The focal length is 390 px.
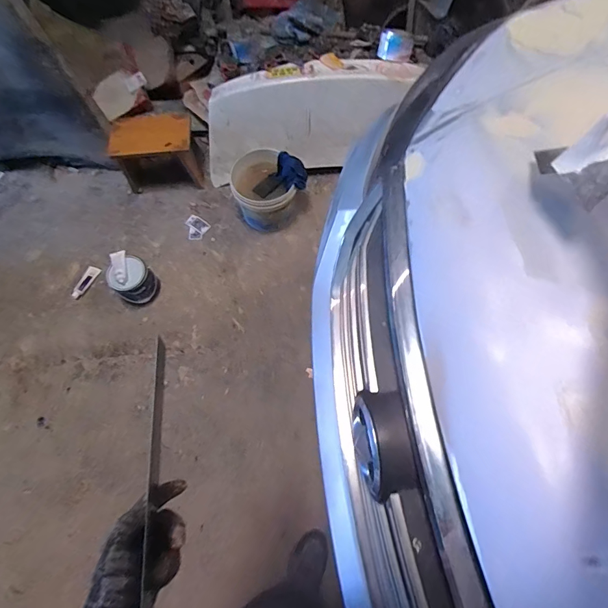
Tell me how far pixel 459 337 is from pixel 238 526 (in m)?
1.02

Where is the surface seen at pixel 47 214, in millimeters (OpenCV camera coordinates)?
(-982, -341, 1484)

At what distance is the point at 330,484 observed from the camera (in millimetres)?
743

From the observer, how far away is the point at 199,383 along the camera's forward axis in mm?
1375

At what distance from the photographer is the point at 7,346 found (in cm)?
123.9

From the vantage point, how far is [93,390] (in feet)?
4.26

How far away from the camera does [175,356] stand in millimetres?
1395

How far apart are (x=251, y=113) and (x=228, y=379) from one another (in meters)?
1.02

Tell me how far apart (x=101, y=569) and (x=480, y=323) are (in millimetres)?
498

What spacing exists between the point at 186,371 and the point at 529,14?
1.31 meters

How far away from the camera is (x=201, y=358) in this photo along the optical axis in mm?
1421

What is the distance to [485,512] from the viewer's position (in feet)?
1.45

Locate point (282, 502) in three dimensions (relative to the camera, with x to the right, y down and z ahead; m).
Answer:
(-0.069, 0.631, 1.234)

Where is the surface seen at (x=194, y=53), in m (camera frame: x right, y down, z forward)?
(-0.445, -1.018, 1.578)

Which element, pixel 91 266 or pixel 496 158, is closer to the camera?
pixel 496 158

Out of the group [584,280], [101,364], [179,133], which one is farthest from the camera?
[179,133]

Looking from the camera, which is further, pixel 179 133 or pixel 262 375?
pixel 179 133

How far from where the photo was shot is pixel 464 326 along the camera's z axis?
0.52m

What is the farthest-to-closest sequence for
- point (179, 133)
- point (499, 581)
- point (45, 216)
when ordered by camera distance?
point (179, 133), point (45, 216), point (499, 581)

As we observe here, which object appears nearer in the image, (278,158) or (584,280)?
(584,280)

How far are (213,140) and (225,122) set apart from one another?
3.71 inches

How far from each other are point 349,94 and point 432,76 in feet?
2.63

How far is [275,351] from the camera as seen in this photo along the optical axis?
1488 millimetres
